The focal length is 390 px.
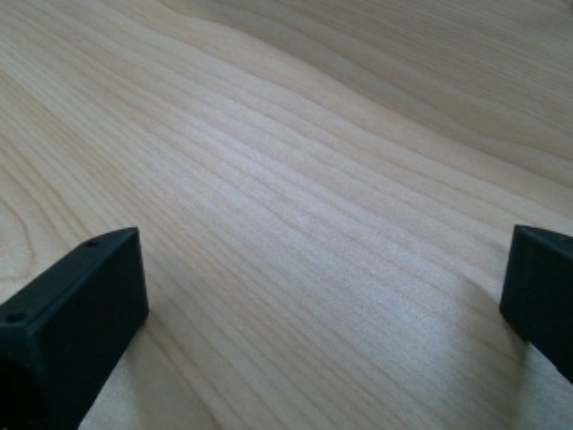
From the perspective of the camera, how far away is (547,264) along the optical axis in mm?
77

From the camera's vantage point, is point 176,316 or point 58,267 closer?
point 58,267

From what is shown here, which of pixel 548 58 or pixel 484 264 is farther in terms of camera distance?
pixel 548 58

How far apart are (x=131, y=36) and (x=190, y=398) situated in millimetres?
150

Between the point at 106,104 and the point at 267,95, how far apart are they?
6.2cm

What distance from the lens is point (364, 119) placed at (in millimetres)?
146

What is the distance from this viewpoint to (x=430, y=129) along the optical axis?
14.4 centimetres

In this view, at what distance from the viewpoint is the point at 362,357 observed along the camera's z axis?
0.102m

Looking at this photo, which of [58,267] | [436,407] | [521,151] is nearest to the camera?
[58,267]

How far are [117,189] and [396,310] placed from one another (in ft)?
0.315

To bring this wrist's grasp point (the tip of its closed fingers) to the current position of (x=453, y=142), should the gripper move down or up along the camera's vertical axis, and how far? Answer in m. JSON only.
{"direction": "up", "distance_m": 0.033}

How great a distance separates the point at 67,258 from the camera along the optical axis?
7.3 cm

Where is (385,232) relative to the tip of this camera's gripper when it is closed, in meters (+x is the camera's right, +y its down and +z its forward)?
(0.022, -0.001, 0.009)

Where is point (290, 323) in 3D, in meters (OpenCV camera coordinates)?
(0.001, 0.030, 0.107)

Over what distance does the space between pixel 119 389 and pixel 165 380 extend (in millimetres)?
11

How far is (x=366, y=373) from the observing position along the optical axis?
0.328 ft

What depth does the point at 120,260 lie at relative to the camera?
77 mm

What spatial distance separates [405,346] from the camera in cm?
10.4

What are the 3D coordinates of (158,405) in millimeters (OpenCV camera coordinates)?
(-32, 47, 96)

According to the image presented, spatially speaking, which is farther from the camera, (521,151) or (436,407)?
(521,151)

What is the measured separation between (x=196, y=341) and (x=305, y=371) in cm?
3.0

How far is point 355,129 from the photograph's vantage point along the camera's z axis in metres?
0.143

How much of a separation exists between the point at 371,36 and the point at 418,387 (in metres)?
0.143

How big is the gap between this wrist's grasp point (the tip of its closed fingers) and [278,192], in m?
0.025

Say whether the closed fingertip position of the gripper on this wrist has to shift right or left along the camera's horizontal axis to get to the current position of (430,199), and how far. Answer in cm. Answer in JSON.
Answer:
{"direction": "right", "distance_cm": 3.8}

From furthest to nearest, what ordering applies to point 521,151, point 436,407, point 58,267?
point 521,151 → point 436,407 → point 58,267

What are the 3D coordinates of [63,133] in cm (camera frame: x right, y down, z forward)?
(-8.1, -3.0, 14.1)
